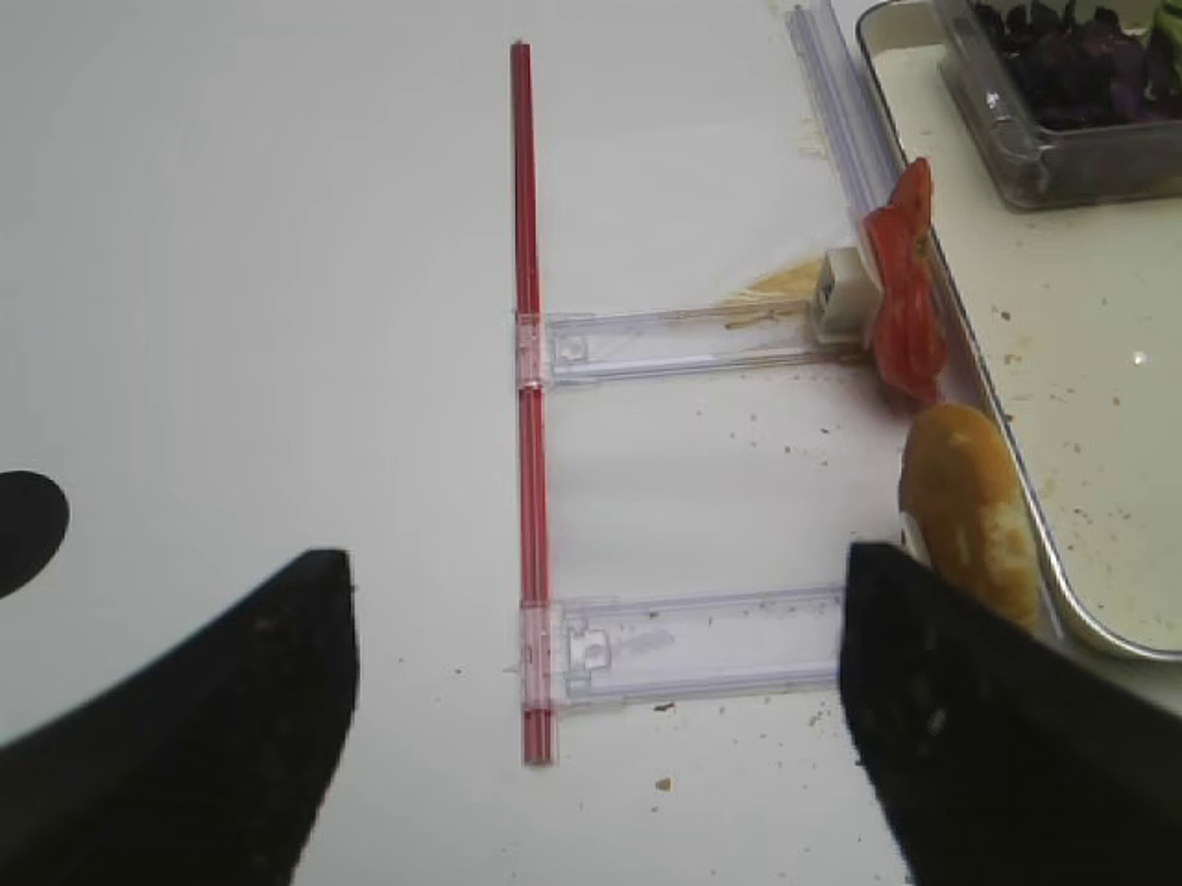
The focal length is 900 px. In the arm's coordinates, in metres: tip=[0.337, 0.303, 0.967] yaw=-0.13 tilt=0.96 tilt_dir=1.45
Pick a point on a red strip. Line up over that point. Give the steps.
Red strip: at (530, 410)
Going straight down, the gripper lands at: (603, 847)
Gap right in the image ≈ -0.028 m
Gap up in the image ≈ 0.171 m
Image right, in the arm's axes = (cos(yaw), sin(yaw)) = (cos(-0.13), sin(-0.13)) = (0.992, -0.130)
Image up, in the arm's axes = (-sin(yaw), cos(yaw)) = (0.130, 0.992)
Move = gap right * image right + gap up * image up = -0.028 * (0.992, -0.130) + 0.171 * (0.130, 0.992) = (-0.006, 0.173) m
New position = tip + move = (0.337, 0.303) + (-0.006, 0.173) = (0.331, 0.476) m
Distance to move = sqrt((-0.006)^2 + 0.173^2) = 0.173 m
Lined up before the move (within 0.02 m)? 0.173 >= 0.02, so no
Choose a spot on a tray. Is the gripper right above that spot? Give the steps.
Tray: at (1064, 305)
Going straight down, the gripper lands at: (603, 847)
Gap right in the image ≈ 0.208 m
Gap up in the image ≈ 0.213 m
Image right, in the arm's axes = (cos(yaw), sin(yaw)) = (cos(-0.13), sin(-0.13)) = (0.992, -0.130)
Image up, in the arm's axes = (-sin(yaw), cos(yaw)) = (0.130, 0.992)
Move = gap right * image right + gap up * image up = 0.208 * (0.992, -0.130) + 0.213 * (0.130, 0.992) = (0.234, 0.184) m
New position = tip + move = (0.337, 0.303) + (0.234, 0.184) = (0.571, 0.487) m
Distance to move = sqrt(0.234^2 + 0.184^2) = 0.298 m
Lined up (within 0.02 m)? 0.298 >= 0.02, so no
